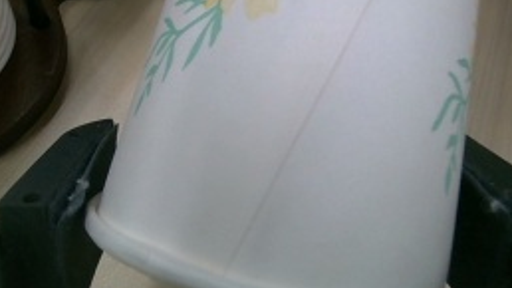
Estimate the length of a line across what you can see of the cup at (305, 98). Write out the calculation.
True size ≈ 4.4 cm
Edges: (141, 84), (467, 113)
Apparent size = √((467 − 141)² + (113 − 84)²) = 327 px
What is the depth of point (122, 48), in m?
0.190
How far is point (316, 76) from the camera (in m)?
0.050
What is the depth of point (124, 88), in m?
0.181
